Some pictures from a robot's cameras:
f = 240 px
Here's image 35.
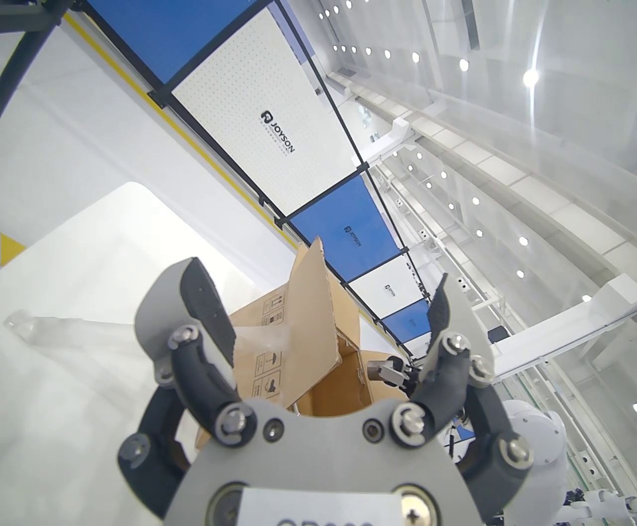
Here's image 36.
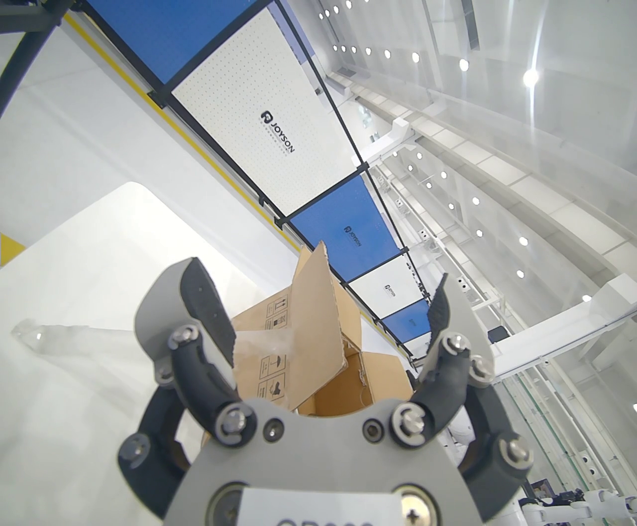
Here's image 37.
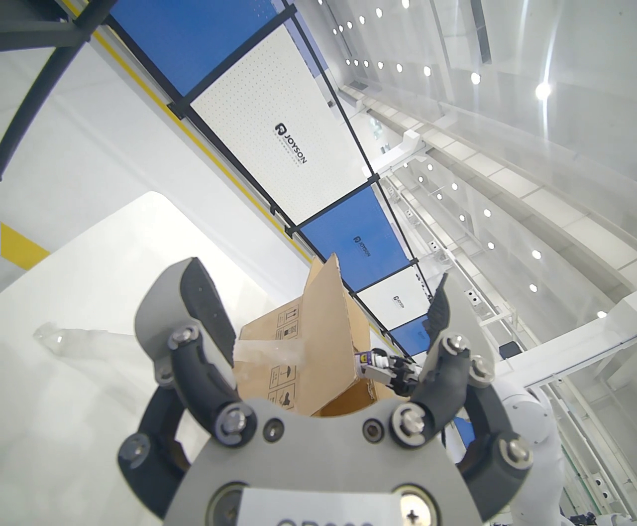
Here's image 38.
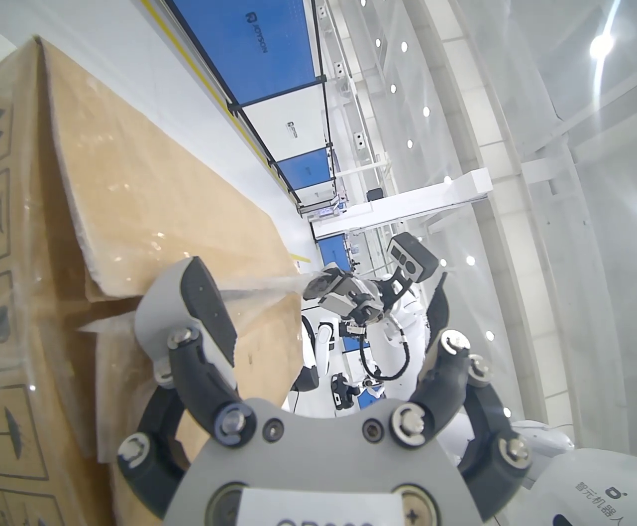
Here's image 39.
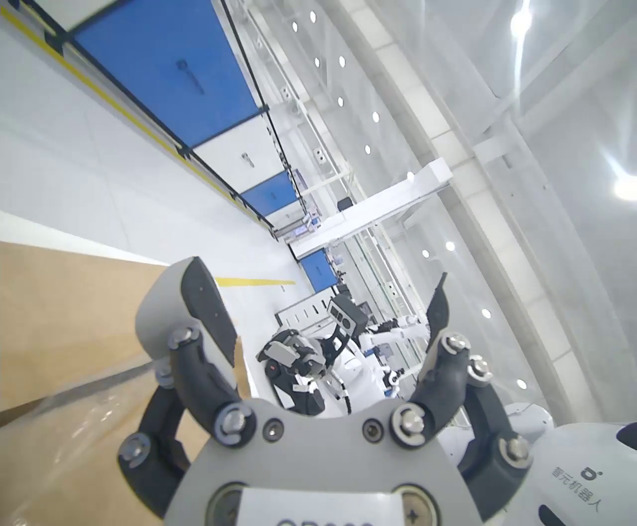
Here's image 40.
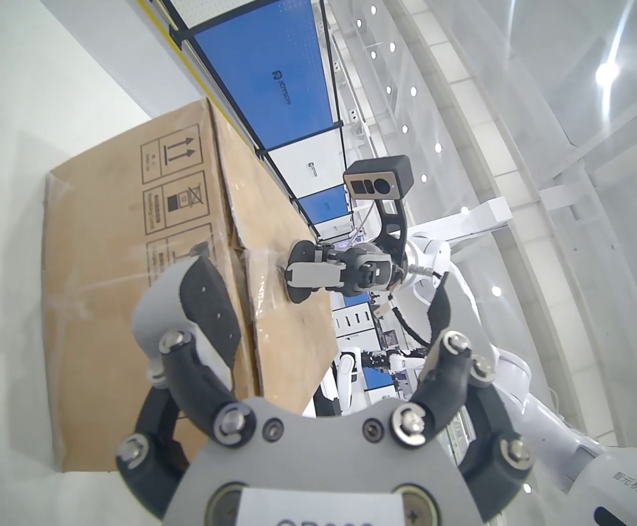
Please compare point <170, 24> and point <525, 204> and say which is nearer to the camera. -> point <170, 24>
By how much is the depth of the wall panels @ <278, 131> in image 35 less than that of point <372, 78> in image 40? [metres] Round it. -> 5.7 m
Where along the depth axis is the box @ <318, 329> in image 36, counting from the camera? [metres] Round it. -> 0.3 m
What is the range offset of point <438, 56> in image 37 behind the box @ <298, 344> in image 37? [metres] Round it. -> 6.7 m
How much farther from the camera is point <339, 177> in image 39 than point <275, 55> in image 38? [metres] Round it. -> 5.7 m
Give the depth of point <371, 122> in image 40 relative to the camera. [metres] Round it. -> 8.0 m
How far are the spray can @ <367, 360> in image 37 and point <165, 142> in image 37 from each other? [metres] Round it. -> 1.9 m
